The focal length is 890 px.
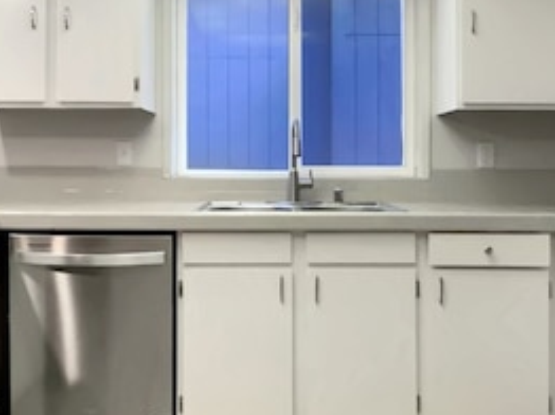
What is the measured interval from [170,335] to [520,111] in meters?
1.76

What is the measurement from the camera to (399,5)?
4.01 m

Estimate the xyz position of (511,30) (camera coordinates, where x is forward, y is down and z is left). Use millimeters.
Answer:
(3533, -678, -906)

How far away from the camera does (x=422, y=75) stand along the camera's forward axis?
3943 millimetres

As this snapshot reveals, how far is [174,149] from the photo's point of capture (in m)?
3.90

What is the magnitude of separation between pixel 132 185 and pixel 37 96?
0.56 m

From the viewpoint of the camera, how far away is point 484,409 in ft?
10.4

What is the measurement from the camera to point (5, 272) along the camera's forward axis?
324 cm

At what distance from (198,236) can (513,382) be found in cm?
125

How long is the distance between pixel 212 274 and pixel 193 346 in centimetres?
27

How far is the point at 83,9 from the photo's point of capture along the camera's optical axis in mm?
3509

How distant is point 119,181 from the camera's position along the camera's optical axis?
3834 millimetres

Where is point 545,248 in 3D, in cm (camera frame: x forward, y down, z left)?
(318, 15, -95)

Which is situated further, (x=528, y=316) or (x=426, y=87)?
(x=426, y=87)

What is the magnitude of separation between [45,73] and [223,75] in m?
0.81

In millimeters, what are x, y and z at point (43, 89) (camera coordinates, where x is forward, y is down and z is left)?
(3512, -450, 906)

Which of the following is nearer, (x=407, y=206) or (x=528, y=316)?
(x=528, y=316)

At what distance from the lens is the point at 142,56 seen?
355 cm

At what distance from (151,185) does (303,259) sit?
939 millimetres

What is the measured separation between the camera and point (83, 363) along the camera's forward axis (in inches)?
125

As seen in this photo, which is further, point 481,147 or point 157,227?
point 481,147
